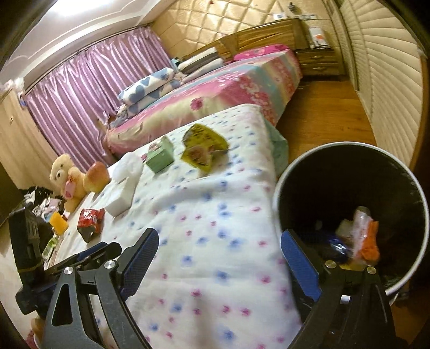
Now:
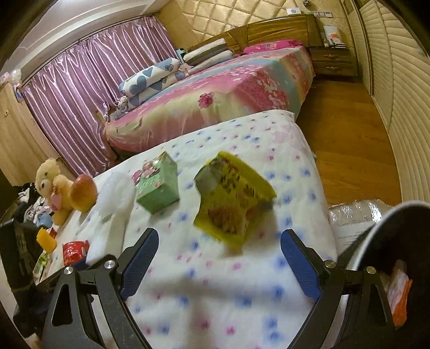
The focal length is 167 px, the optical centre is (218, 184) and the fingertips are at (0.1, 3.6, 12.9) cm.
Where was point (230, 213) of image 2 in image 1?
[200, 152]
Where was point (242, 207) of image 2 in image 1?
[208, 148]
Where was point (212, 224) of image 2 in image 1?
[191, 158]
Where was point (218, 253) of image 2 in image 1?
[195, 178]
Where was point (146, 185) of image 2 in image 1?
[152, 153]
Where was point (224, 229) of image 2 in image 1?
[198, 162]
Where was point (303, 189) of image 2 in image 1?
[247, 141]
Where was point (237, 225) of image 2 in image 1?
[205, 161]
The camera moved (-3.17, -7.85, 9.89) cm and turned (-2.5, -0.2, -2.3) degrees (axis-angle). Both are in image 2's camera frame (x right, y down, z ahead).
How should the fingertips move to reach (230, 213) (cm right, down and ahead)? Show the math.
Match in image 1: (200, 152)
Lens distortion: small
Without the rotation = (200, 152) rotated by (2.5, 0.2, 2.3) degrees = (202, 144)
Shift in y = 144 - 213 = -69 px
Pixels from centre = 144 - 184 = -40 px
Depth = (focal length * move down - pixels from centre * move ahead) / shift = (167 * (-7.85) - (-40) * 9.89) / (-69) = (-1310.95 - (-395.6)) / (-69) = -915.35 / (-69) = 13.3 cm
Right of the camera = (x - centre x) * depth / focal length = (230 - 218) * 13.3 / 167 = 1.0 cm
Down from the camera = (y - centre y) * depth / focal length = (213 - 184) * 13.3 / 167 = 2.3 cm
From the fingertips = (right, down, depth) - fingertips = (1.0, 2.3, 13.3) - (0.1, 3.6, 12.9) = (0.9, -1.3, 0.4) cm
Between the fingers? maybe
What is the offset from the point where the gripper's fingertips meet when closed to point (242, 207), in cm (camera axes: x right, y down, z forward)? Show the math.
Match in image 1: (208, 148)
Lens distortion: small
Without the rotation = (208, 148) rotated by (2.5, 0.2, 2.3) degrees = (210, 140)
Shift in y = 140 - 207 = -67 px
Pixels from centre = 140 - 184 = -44 px
Depth = (focal length * move down - pixels from centre * move ahead) / shift = (167 * (-7.85) - (-44) * 9.89) / (-67) = (-1310.95 - (-435.16)) / (-67) = -875.79 / (-67) = 13.1 cm
Right of the camera = (x - centre x) * depth / focal length = (242 - 218) * 13.1 / 167 = 1.9 cm
Down from the camera = (y - centre y) * depth / focal length = (207 - 184) * 13.1 / 167 = 1.8 cm
From the fingertips = (right, down, depth) - fingertips = (1.9, 1.8, 13.1) - (0.1, 3.6, 12.9) = (1.8, -1.8, 0.2) cm
Between the fingers? maybe
